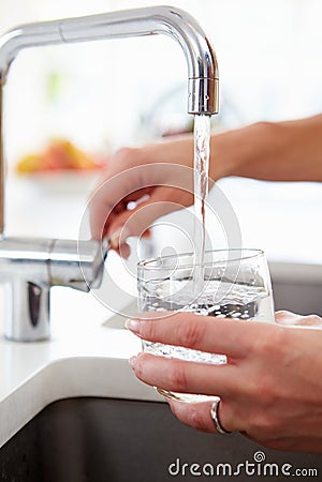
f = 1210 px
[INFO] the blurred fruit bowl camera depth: 340.3 cm
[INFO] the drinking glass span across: 9.1 cm
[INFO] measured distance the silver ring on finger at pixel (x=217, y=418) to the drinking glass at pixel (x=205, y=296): 7.6 cm
